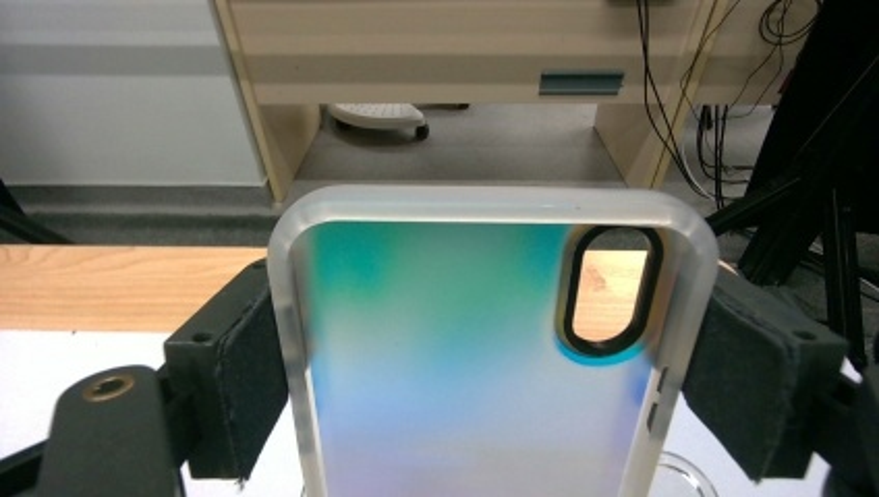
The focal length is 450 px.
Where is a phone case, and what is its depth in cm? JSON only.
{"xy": [457, 404], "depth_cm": 8.5}
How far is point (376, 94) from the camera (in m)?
1.232
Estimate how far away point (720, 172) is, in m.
1.393
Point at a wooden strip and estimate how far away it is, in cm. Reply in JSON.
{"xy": [102, 288], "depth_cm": 30.0}
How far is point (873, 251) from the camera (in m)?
1.233
